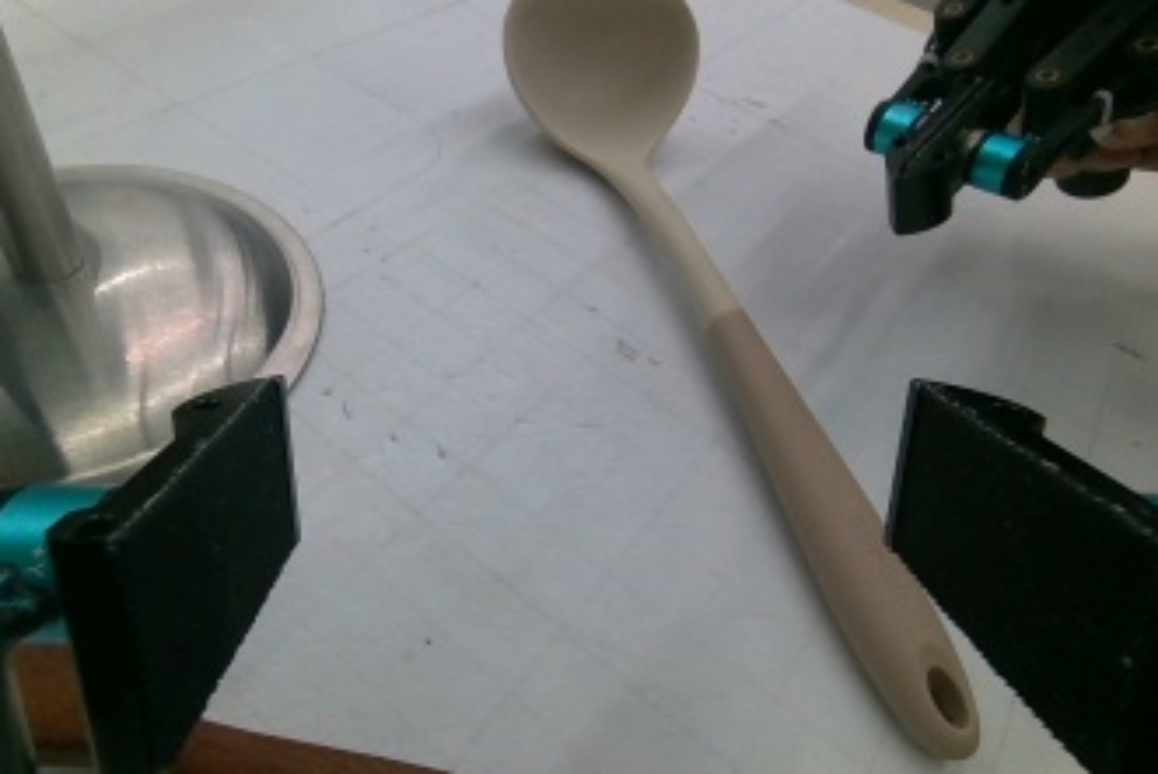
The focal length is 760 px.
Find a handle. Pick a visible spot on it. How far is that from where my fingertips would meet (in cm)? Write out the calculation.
Where the fingertips would meet: at (582, 432), depth ≈ 11.4 cm
Handle: at (876, 597), depth ≈ 18.1 cm
Ahead = object depth - fingertip depth = 18.1 - 11.4 = 6.7 cm
Right of the fingertips ≈ 7.6 cm
Down from the fingertips ≈ 4.4 cm
Total distance = sqrt(ahead^2 + right^2 + down^2) = sqrt(6.7^2 + 7.6^2 + 4.4^2) = 11.0 cm
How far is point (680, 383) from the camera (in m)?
0.24
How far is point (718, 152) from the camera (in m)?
0.34
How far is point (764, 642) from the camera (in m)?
0.19
